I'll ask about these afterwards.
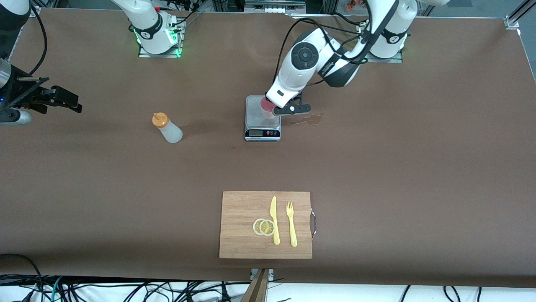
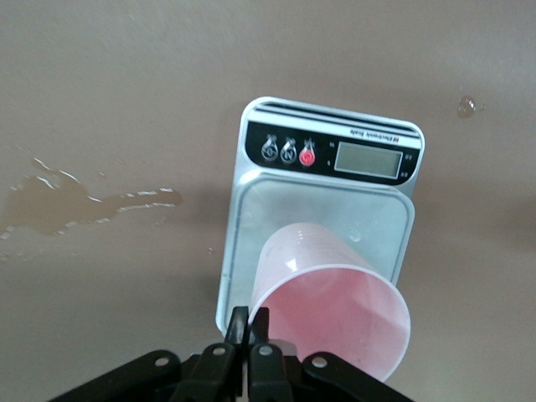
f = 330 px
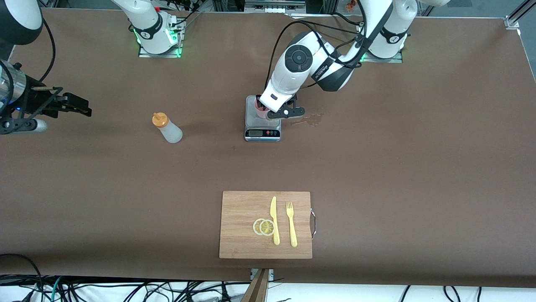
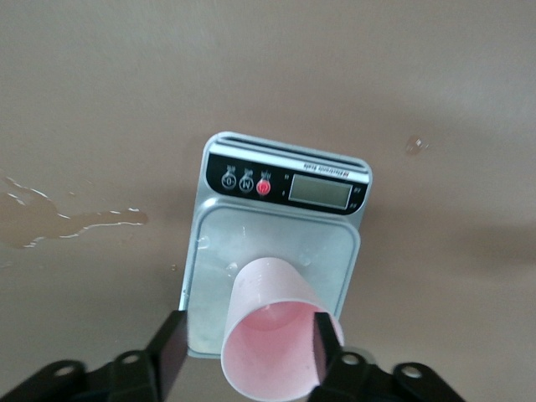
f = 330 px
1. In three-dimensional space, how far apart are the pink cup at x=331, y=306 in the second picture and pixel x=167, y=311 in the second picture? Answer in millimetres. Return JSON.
{"answer_mm": 161}
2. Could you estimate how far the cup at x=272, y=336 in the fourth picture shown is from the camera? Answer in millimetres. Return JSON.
{"answer_mm": 262}
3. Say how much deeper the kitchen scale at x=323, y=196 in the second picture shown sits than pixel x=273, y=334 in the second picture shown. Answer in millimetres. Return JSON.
{"answer_mm": 51}
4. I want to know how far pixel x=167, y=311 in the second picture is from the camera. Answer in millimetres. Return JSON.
{"answer_mm": 295}
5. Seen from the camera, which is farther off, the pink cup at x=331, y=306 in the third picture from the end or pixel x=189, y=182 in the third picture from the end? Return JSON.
{"answer": "pixel x=189, y=182 in the third picture from the end"}
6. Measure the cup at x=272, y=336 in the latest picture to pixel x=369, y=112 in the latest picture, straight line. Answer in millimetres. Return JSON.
{"answer_mm": 208}
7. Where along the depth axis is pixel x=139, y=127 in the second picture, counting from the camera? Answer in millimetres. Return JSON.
{"answer_mm": 246}
